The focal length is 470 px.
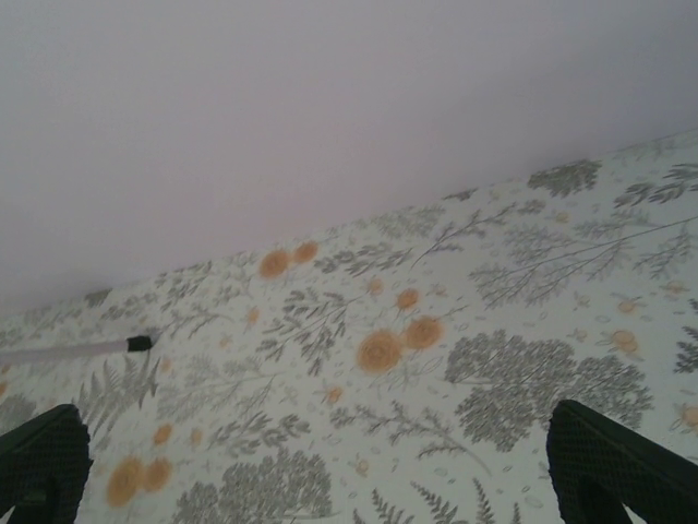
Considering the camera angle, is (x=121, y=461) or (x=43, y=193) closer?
(x=121, y=461)

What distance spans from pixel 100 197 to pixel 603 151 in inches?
19.81

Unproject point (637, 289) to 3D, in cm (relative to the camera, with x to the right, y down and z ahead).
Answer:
(20.3, 2.0, 34.6)

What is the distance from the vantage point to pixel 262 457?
389 millimetres

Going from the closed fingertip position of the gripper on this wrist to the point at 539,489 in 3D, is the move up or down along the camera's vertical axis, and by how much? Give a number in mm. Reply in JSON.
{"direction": "down", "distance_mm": 107}

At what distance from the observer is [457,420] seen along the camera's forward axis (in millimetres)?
343

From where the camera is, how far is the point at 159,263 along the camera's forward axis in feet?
1.949

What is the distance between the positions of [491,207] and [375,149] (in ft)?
0.393

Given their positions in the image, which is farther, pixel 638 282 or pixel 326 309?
pixel 326 309

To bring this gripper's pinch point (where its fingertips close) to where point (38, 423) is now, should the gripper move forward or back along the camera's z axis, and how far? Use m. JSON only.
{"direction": "back", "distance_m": 0.017}

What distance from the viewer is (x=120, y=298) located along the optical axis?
61.9 centimetres

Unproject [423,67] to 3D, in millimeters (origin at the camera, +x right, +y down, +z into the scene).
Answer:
(57, -151, 370)

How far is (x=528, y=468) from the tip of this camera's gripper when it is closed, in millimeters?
263

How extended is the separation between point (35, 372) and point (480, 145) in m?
0.628

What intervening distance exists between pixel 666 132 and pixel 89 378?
0.648m

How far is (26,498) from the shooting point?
0.075m

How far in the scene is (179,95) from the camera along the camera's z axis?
39.5 cm

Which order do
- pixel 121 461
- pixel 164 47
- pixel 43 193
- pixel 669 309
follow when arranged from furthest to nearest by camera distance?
pixel 43 193 > pixel 121 461 > pixel 164 47 > pixel 669 309

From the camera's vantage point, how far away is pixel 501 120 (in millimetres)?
406

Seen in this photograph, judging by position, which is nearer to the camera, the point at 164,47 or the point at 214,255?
the point at 164,47

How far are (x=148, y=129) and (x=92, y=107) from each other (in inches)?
2.04

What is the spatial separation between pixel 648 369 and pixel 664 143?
204mm

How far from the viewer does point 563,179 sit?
1.411 feet

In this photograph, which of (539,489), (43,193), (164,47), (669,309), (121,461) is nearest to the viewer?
(539,489)

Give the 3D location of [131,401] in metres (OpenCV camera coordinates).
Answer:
(-0.240, 0.153, 0.495)

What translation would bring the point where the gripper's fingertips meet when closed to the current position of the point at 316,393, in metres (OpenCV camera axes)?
(-0.023, 0.079, 0.309)

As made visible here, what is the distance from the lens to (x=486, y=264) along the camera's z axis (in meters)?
0.410
